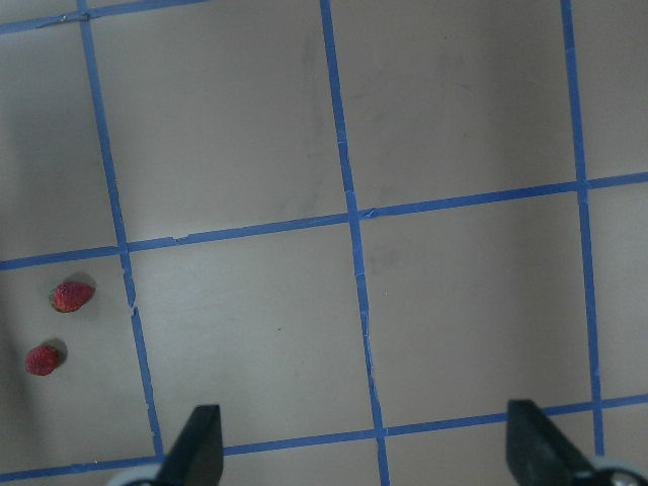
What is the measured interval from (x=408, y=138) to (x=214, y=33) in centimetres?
22.0

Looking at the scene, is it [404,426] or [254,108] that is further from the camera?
[404,426]

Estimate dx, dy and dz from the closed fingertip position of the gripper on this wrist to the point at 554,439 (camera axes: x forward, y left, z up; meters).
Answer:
(-0.042, -0.046, 0.008)

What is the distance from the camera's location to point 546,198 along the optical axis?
484 mm

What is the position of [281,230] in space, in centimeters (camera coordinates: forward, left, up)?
(49.0, 4.5, 1.5)

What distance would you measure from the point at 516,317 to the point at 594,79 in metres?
0.254

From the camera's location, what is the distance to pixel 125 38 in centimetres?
46.8

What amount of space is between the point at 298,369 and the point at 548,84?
15.37 inches

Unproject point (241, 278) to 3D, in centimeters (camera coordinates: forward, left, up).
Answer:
(49.6, 8.8, -3.6)

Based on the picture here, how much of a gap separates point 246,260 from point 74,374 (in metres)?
0.227

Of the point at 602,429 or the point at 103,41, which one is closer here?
the point at 103,41

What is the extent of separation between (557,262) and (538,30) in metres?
0.235

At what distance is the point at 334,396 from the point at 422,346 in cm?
10.9

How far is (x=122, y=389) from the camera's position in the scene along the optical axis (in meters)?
0.510

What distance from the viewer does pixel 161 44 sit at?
46.9 cm

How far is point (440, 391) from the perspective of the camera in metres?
0.508

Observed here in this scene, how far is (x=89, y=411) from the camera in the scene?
1.683 ft

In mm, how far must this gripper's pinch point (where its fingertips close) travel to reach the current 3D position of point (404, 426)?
387

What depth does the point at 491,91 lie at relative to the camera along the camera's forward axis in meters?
0.472

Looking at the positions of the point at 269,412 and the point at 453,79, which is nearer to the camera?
the point at 453,79

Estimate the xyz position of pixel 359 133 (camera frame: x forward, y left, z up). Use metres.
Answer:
(0.478, -0.035, 0.114)

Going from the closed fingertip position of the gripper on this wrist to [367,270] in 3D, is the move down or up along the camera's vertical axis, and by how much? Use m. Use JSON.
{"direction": "up", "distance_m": 0.030}

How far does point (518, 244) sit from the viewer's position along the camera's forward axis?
490 millimetres

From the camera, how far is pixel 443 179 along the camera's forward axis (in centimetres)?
48.3

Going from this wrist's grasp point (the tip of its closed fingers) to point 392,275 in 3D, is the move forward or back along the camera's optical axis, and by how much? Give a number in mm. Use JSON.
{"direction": "forward", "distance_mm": 334}
